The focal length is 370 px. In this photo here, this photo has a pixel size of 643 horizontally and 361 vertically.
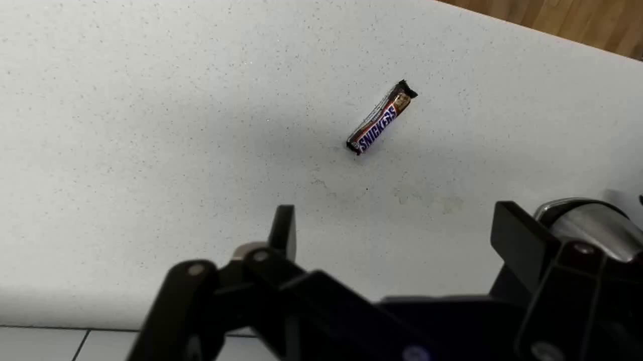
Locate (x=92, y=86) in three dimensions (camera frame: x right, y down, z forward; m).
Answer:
(-0.299, -0.115, 0.472)

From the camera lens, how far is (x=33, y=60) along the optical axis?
0.45m

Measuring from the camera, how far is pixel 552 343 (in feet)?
0.23

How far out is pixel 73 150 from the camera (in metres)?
0.50

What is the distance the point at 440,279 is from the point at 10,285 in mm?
726

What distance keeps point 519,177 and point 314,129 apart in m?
0.38

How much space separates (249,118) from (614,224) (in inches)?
24.88

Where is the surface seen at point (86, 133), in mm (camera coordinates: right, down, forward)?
(-321, -58, 495)

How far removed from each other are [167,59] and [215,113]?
8.9cm

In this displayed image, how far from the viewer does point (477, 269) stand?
716 mm

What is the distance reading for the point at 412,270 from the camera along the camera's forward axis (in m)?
0.69

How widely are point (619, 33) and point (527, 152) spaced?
146.5 cm

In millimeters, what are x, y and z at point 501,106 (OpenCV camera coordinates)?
(276, -110, 575)

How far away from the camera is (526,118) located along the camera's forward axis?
0.59 m

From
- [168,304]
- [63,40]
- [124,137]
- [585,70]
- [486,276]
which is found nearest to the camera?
[168,304]

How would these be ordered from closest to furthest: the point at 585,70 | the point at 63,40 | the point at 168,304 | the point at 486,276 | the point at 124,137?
the point at 168,304 < the point at 63,40 < the point at 124,137 < the point at 585,70 < the point at 486,276

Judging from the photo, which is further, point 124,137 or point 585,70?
point 585,70

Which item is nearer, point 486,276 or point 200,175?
point 200,175

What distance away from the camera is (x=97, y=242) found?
56.4 cm

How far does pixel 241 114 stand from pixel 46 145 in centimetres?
26.1

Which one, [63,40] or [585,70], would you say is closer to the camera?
[63,40]

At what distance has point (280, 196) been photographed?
1.905ft

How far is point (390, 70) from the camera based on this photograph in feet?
1.72
